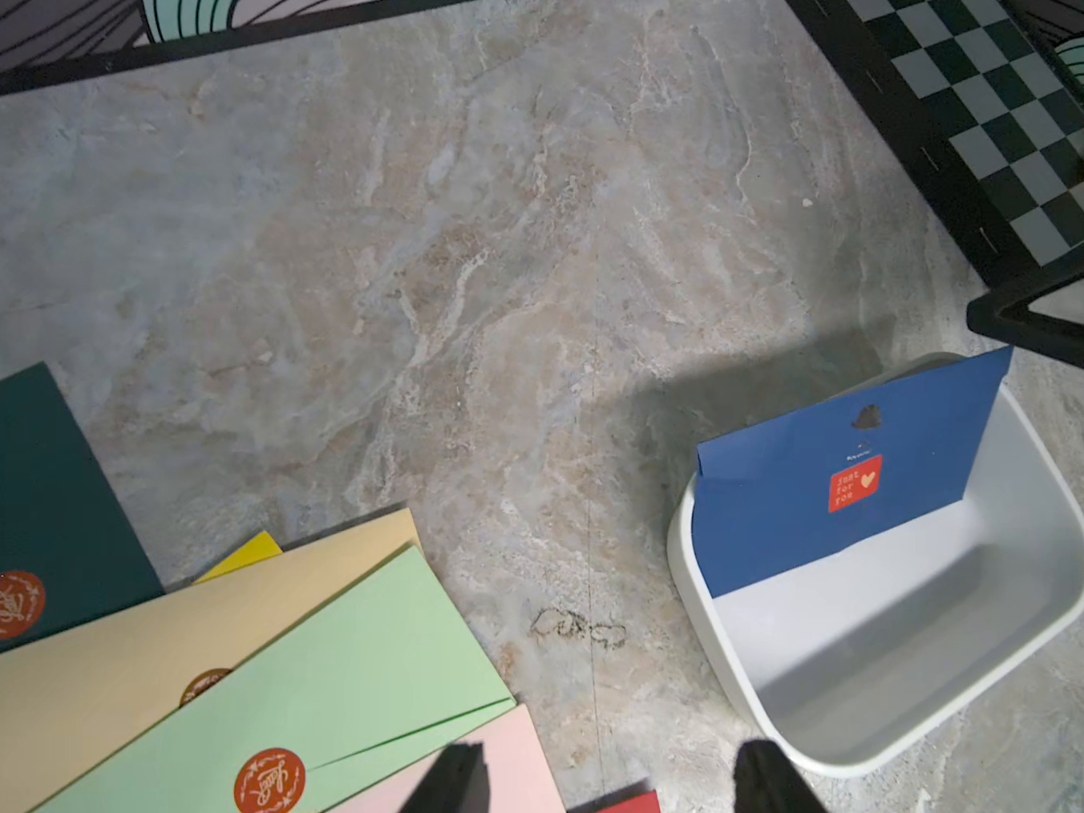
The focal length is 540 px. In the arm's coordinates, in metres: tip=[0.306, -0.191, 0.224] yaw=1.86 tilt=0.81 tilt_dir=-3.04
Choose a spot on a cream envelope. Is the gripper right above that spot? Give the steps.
Cream envelope: pixel (19, 719)
Where the gripper would land: (536, 683)
Offset right in the picture ≈ -0.242 m
Offset up in the picture ≈ -0.011 m
Picture right, in the arm's axes = (cos(yaw), sin(yaw)) = (cos(1.86), sin(1.86)) = (-0.285, 0.958)
Picture up, in the arm's axes = (-sin(yaw), cos(yaw)) = (-0.958, -0.285)
Move = offset right * picture right + offset up * picture up = -0.242 * (-0.285, 0.958) + (-0.011) * (-0.958, -0.285) = (0.080, -0.229) m
Target = tip + move = (0.306, -0.191) + (0.080, -0.229) = (0.386, -0.420) m
Length of the move = sqrt(0.080^2 + (-0.229)^2) = 0.243 m
Lined up (within 0.02 m)? 0.243 >= 0.02, so no
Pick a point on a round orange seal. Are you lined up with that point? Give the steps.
Round orange seal: pixel (8, 599)
Where the gripper would land: (536, 683)
Offset right in the picture ≈ -0.255 m
Offset up in the picture ≈ 0.039 m
Picture right, in the arm's axes = (cos(yaw), sin(yaw)) = (cos(1.86), sin(1.86)) = (-0.285, 0.958)
Picture up, in the arm's axes = (-sin(yaw), cos(yaw)) = (-0.958, -0.285)
Move = offset right * picture right + offset up * picture up = -0.255 * (-0.285, 0.958) + 0.039 * (-0.958, -0.285) = (0.035, -0.255) m
Target = tip + move = (0.306, -0.191) + (0.035, -0.255) = (0.341, -0.446) m
Length of the move = sqrt(0.035^2 + (-0.255)^2) = 0.257 m
Lined up (within 0.02 m)? 0.257 >= 0.02, so no
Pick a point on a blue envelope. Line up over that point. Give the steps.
Blue envelope: pixel (826, 475)
Where the gripper would land: (536, 683)
Offset right in the picture ≈ 0.155 m
Offset up in the picture ≈ 0.104 m
Picture right, in the arm's axes = (cos(yaw), sin(yaw)) = (cos(1.86), sin(1.86)) = (-0.285, 0.958)
Picture up, in the arm's axes = (-sin(yaw), cos(yaw)) = (-0.958, -0.285)
Move = offset right * picture right + offset up * picture up = 0.155 * (-0.285, 0.958) + 0.104 * (-0.958, -0.285) = (-0.144, 0.119) m
Target = tip + move = (0.306, -0.191) + (-0.144, 0.119) = (0.162, -0.072) m
Length of the move = sqrt((-0.144)^2 + 0.119^2) = 0.187 m
Lined up before the move (within 0.02 m)? 0.187 >= 0.02, so no
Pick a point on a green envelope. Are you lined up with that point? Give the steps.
Green envelope: pixel (377, 679)
Where the gripper would land: (536, 683)
Offset right in the picture ≈ -0.082 m
Offset up in the picture ≈ 0.004 m
Picture right, in the arm's axes = (cos(yaw), sin(yaw)) = (cos(1.86), sin(1.86)) = (-0.285, 0.958)
Picture up, in the arm's axes = (-sin(yaw), cos(yaw)) = (-0.958, -0.285)
Move = offset right * picture right + offset up * picture up = -0.082 * (-0.285, 0.958) + 0.004 * (-0.958, -0.285) = (0.020, -0.080) m
Target = tip + move = (0.306, -0.191) + (0.020, -0.080) = (0.326, -0.271) m
Length of the move = sqrt(0.020^2 + (-0.080)^2) = 0.082 m
Lined up (within 0.02 m)? 0.082 >= 0.02, so no
